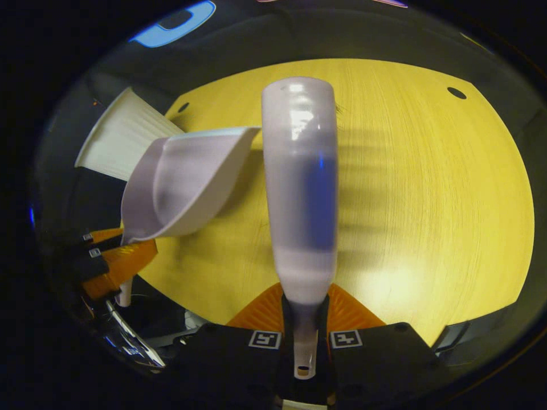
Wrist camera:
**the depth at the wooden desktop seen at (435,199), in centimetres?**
16.6 cm

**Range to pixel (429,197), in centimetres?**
17.0 cm

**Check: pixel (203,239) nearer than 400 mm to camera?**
yep

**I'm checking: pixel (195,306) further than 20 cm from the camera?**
yep

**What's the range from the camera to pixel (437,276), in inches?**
5.6 in

